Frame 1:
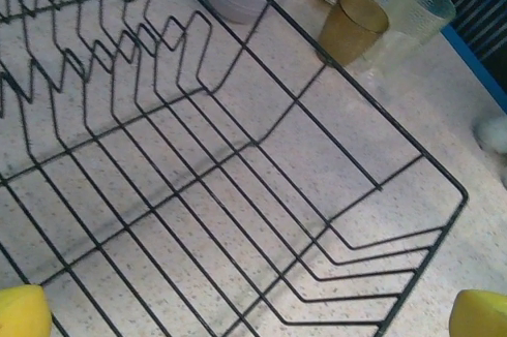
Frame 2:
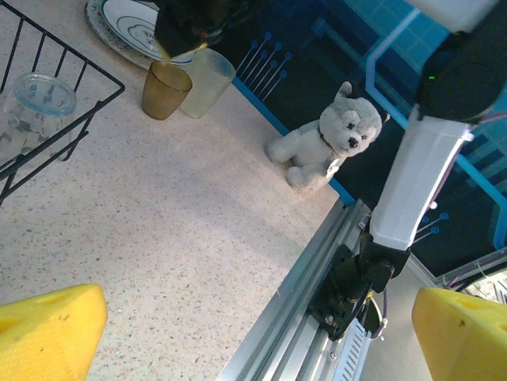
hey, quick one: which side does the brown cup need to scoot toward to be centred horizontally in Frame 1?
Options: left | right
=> left
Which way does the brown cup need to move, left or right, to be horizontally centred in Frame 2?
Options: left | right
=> right
